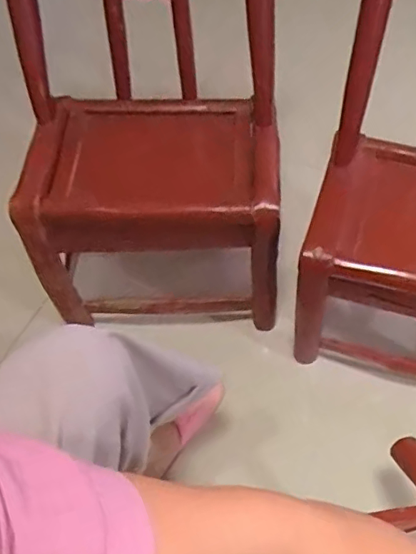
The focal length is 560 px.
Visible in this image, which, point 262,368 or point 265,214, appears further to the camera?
point 262,368

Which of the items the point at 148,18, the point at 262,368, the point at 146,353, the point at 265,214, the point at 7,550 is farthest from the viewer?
the point at 262,368

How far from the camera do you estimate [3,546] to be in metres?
0.20

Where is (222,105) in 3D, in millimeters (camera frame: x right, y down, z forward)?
(28, -264, 918)

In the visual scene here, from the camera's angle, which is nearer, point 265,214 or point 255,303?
point 265,214

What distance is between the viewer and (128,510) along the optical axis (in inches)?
9.61

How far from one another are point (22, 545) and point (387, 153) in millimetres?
774

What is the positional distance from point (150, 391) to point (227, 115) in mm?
479

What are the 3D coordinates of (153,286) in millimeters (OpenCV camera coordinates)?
(-110, 27, 1234)

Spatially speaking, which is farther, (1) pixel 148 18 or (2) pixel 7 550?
(1) pixel 148 18

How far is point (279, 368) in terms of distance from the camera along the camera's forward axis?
1000 millimetres

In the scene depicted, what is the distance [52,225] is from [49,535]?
64.6 cm

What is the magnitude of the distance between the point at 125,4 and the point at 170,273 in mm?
508

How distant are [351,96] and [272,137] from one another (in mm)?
131

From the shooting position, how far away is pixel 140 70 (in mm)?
1052

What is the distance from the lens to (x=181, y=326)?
3.358ft

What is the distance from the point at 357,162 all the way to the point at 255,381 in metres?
0.42

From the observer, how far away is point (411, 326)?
0.96 meters

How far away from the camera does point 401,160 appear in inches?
32.98

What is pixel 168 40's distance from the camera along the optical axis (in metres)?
0.95

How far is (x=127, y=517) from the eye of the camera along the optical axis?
240mm

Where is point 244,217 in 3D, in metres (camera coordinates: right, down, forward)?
(0.054, -0.080, 0.792)

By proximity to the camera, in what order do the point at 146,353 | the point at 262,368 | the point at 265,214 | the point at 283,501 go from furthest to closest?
the point at 262,368 > the point at 265,214 > the point at 146,353 > the point at 283,501
